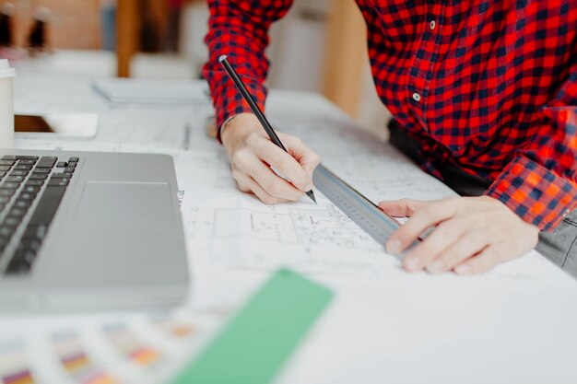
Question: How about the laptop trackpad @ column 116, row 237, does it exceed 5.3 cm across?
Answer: Yes.

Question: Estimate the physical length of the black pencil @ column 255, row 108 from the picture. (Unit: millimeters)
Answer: 183 mm.

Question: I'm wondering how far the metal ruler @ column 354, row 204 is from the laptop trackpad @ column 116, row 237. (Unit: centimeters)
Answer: 26.5 cm.

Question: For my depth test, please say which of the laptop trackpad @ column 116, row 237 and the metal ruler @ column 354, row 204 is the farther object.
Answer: The metal ruler.

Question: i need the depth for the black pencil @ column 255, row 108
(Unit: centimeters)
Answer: 82.1 cm.

